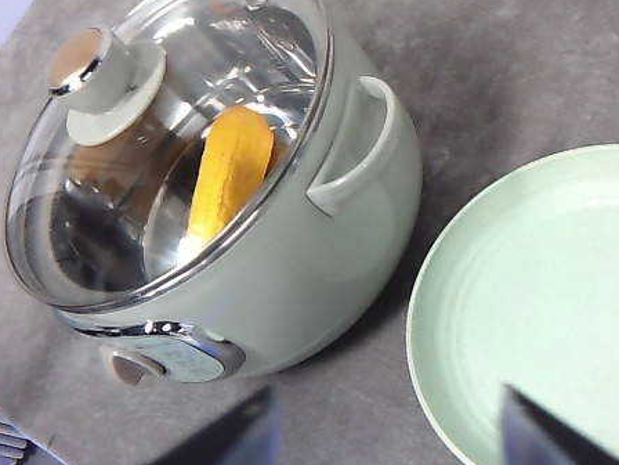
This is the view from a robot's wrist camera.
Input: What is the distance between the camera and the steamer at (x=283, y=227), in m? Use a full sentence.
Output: Seen from the camera, the steamer at (x=283, y=227) lies at a depth of 0.316 m.
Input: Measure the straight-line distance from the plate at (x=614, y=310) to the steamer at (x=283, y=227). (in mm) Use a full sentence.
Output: The Euclidean distance from the plate at (x=614, y=310) to the steamer at (x=283, y=227) measures 182 mm.
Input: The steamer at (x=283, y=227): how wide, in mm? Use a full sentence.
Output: Side to side, the width of the steamer at (x=283, y=227) is about 220 mm.
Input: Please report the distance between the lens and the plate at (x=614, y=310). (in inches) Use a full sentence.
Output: Seen from the camera, the plate at (x=614, y=310) lies at a depth of 13.3 in.
